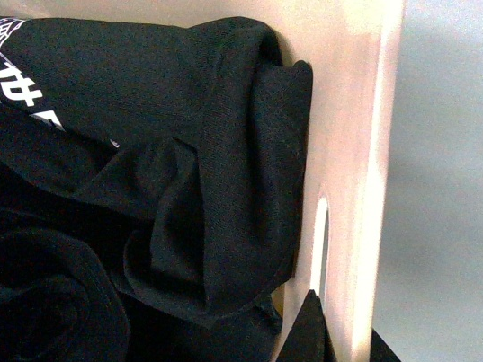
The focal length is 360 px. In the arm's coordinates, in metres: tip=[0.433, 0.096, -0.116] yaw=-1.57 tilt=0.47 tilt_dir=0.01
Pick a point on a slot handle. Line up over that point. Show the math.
Slot handle: pixel (320, 233)
Where the gripper would land: (306, 270)
Gap right in the picture ≈ 0.002 m
Gap up in the picture ≈ 0.017 m
Picture right, in the arm's axes = (cos(yaw), sin(yaw)) = (cos(-1.57), sin(-1.57)) = (0.001, -1.000)
Picture up, in the arm's axes = (-sin(yaw), cos(yaw)) = (1.000, 0.001)
Move = gap right × picture right + gap up × picture up = 0.002 × (0.001, -1.000) + 0.017 × (1.000, 0.001) = (0.017, -0.002) m
Target = tip + move = (0.433, 0.096) + (0.017, -0.002) = (0.450, 0.094) m
Distance to move = √(0.017² + (-0.002)²) = 0.017 m
Lined up to begin with (within 0.02 m)? 0.017 < 0.02, so yes
